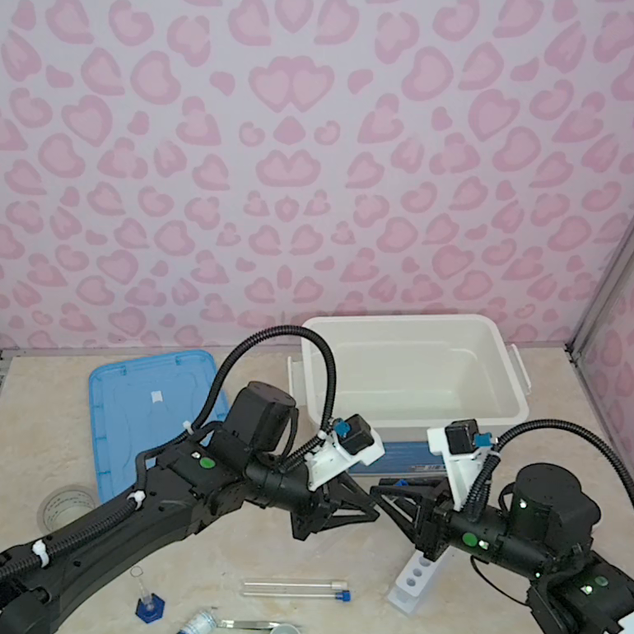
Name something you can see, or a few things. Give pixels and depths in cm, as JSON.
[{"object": "blue hexagonal cap needle", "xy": [148, 608], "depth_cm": 89.2}]
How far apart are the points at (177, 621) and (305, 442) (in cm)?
39.1
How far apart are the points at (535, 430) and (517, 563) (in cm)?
13.9
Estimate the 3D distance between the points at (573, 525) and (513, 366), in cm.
46.2
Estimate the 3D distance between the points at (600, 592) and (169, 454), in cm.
42.2
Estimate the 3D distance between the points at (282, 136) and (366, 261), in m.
0.281
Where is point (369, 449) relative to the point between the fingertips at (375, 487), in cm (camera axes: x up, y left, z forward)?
5.1, 2.0, -7.2
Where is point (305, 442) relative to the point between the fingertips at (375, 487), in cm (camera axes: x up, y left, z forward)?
5.9, 9.0, -8.4
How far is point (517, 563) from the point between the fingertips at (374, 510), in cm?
17.1
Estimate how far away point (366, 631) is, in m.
0.878
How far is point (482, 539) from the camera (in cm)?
64.2
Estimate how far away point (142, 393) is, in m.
1.161
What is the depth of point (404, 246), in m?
1.094
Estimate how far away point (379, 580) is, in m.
0.921
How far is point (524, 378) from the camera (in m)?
0.954
